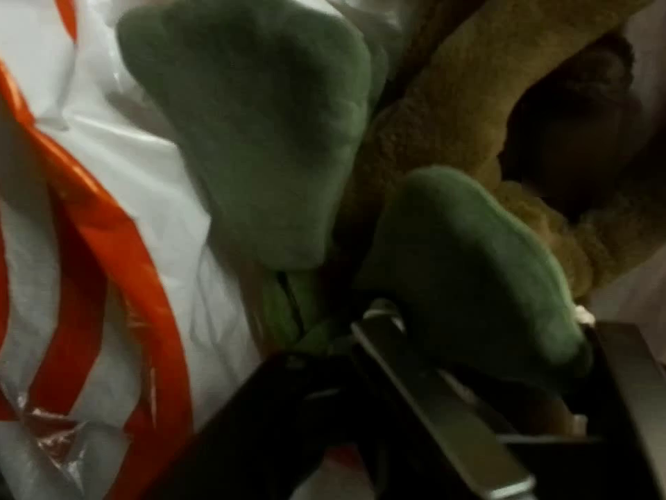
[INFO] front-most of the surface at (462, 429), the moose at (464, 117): the surface at (462, 429)
